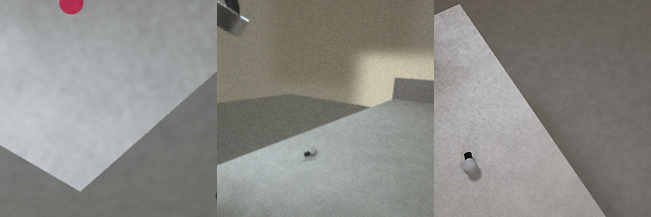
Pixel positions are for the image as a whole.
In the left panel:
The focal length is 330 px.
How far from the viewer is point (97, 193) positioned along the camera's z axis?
1.50 m

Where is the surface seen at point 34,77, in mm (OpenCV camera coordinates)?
(-73, -30, 323)

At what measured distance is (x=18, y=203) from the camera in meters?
1.49

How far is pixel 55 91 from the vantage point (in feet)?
1.09

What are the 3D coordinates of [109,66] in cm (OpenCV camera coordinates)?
(0.1, -4.0, 32.4)

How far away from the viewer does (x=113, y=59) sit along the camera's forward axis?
0.32 meters

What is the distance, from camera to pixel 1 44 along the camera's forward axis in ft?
0.99

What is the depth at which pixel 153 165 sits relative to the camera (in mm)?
1432

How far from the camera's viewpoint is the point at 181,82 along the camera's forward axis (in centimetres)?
34.1

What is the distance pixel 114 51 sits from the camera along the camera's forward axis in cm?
31.6
